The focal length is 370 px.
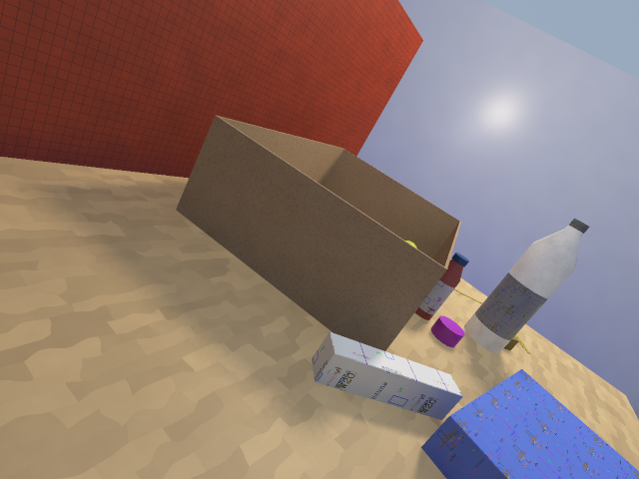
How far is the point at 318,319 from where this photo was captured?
21.08 inches

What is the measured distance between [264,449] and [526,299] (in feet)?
2.033

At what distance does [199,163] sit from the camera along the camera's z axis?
1.891ft

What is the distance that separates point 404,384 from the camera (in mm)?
441

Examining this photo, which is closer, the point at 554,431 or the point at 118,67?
the point at 554,431

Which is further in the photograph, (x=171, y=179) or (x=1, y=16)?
(x=171, y=179)

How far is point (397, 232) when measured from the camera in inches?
42.10

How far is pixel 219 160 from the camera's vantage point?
1.841 ft

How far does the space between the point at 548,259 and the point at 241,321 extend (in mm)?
598

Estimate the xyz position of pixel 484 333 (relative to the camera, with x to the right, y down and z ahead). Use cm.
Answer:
(34.7, 19.8, 76.9)

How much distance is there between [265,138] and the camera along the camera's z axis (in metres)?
0.697

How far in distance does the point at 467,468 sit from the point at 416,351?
0.233m

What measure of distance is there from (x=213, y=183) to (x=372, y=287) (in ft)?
0.963

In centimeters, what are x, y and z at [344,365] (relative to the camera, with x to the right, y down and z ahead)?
(2.9, 14.3, 41.4)

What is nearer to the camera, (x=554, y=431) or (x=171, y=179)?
(x=554, y=431)

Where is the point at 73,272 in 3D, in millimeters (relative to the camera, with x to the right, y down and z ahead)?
(-254, 35, 378)

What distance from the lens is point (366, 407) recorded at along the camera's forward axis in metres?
0.428

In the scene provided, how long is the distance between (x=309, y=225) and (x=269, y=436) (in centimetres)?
27.6

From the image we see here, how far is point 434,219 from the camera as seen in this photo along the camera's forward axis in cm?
102.5

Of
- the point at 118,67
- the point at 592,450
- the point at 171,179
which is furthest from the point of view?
the point at 171,179

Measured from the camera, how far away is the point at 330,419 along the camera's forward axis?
1.260 ft

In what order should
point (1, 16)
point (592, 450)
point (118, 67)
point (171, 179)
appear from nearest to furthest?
point (1, 16), point (592, 450), point (118, 67), point (171, 179)

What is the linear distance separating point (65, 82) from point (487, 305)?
2.802ft
